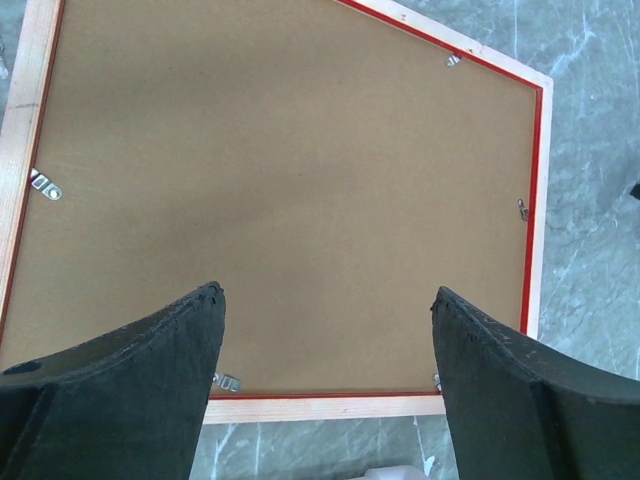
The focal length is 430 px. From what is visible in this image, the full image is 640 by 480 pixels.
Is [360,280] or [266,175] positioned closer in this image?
[266,175]

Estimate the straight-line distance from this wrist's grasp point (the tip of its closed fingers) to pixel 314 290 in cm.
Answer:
18.0

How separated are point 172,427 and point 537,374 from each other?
0.085 meters

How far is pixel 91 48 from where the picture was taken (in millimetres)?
280

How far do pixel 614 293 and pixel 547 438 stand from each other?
53.6 centimetres

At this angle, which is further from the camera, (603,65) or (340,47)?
(603,65)

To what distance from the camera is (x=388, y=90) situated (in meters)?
0.358

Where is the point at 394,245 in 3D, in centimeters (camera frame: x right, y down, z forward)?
(6.2, 0.4, 35.4)

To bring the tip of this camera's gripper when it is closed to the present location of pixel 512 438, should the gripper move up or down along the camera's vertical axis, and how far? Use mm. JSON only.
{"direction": "down", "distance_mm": 17}

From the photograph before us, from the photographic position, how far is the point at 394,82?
14.22 inches

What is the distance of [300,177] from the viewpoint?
12.75 inches

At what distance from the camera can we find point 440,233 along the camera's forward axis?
37.4 cm

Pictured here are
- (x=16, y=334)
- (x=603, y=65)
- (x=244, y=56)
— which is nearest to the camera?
(x=16, y=334)

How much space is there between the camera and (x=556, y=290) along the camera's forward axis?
45.0 centimetres

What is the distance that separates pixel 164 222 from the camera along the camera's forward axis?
0.290 metres

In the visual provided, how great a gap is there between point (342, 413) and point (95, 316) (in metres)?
0.187

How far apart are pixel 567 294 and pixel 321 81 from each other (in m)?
0.349

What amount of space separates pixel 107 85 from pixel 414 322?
0.283 m

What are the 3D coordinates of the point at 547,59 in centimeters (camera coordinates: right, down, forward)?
(25.1, -19.9, 45.9)

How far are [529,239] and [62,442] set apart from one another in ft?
1.404

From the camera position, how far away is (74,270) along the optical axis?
269 mm

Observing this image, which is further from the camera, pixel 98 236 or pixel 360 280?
pixel 360 280

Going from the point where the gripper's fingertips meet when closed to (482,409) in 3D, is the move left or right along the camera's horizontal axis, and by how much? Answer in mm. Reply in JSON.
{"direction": "right", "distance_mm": 32}

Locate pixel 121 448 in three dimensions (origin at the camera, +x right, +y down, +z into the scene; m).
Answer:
(-0.038, 0.040, 0.084)

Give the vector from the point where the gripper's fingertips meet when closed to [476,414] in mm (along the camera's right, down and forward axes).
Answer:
(33, 22, -53)

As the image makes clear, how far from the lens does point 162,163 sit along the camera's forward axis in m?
0.289

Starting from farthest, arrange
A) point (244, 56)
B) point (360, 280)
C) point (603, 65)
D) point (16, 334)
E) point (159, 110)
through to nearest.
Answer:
point (603, 65)
point (360, 280)
point (244, 56)
point (159, 110)
point (16, 334)
